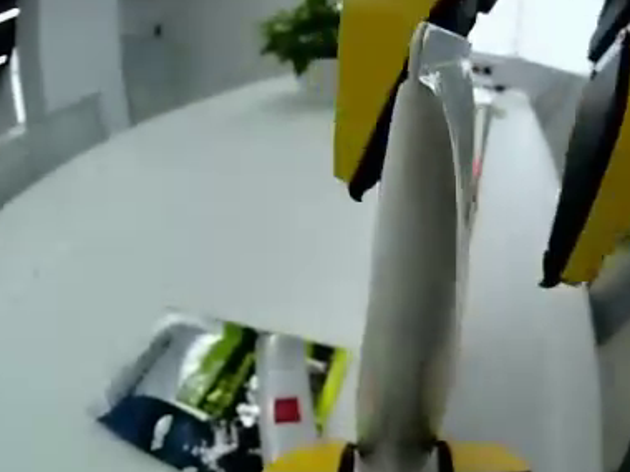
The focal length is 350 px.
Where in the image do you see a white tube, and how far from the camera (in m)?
[410, 282], 0.068 m

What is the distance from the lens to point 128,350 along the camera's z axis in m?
0.237

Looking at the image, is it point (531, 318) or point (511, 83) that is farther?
point (511, 83)

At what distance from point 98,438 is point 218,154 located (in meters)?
0.503

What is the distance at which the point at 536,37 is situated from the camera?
1.581 metres

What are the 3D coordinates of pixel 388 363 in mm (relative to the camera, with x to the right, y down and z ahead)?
(16, 29, 75)

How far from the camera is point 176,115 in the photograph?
102.7cm

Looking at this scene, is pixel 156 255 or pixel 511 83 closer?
pixel 156 255

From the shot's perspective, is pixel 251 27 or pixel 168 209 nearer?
pixel 168 209

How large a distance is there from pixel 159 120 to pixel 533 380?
1.146 meters

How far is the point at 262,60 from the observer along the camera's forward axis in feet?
7.746

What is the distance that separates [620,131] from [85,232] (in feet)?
1.735

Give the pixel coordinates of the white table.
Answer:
(68, 315)

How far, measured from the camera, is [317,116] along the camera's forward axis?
0.779 metres

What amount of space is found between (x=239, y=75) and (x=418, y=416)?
2786 millimetres

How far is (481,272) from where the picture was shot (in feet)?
0.913

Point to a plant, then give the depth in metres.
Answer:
(309, 28), 0.841 metres

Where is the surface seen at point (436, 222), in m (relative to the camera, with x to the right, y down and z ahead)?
(0.023, -0.003, 0.064)

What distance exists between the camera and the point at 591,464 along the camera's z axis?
0.122 metres

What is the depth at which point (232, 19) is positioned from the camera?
7.304 feet
